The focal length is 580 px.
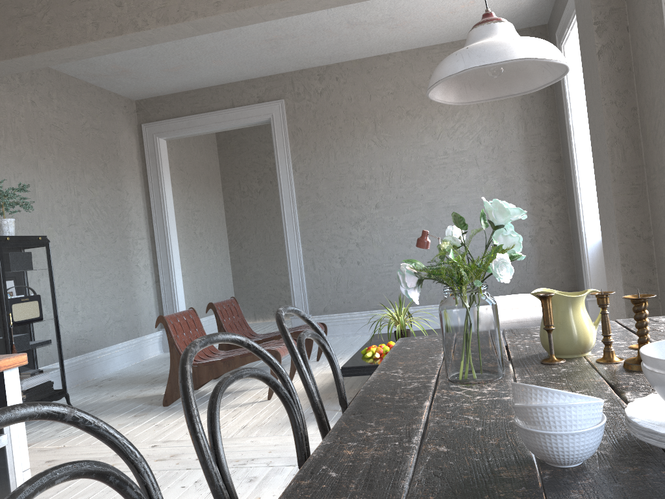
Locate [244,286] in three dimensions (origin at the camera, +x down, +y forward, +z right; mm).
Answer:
(622, 9756, -1914)

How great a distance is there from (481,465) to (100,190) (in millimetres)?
6644

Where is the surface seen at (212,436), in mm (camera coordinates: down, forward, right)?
(332, 1023, -257)

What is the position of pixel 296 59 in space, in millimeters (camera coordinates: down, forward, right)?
(-2194, 6643, -703)

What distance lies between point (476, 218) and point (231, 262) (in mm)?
4758

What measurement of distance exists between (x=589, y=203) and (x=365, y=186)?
2541 millimetres

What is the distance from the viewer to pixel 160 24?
161 inches

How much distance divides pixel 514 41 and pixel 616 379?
2.67 ft

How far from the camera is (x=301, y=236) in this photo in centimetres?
708

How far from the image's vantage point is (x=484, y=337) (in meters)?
1.25

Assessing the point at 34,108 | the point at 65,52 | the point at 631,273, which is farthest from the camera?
the point at 34,108

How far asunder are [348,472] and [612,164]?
3.18 meters

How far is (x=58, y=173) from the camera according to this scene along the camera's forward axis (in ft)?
19.6

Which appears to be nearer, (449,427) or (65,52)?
(449,427)

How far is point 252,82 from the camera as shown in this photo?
7.16 m

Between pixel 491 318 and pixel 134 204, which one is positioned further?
pixel 134 204

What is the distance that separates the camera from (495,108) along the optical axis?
6.57 m

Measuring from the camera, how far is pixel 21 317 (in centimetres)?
448

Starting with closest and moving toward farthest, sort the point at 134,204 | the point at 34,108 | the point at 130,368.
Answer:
the point at 34,108, the point at 130,368, the point at 134,204

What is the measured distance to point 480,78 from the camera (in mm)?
1702

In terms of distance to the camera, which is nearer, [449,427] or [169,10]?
[449,427]

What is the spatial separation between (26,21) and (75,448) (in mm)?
3113

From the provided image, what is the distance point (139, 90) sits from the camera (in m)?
7.11
